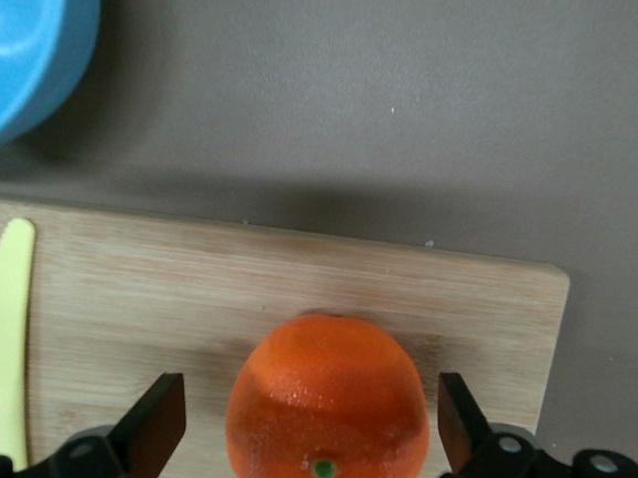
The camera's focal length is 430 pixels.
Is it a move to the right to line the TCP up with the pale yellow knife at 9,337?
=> Nope.
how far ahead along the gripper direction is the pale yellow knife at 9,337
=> About 2.4 cm.
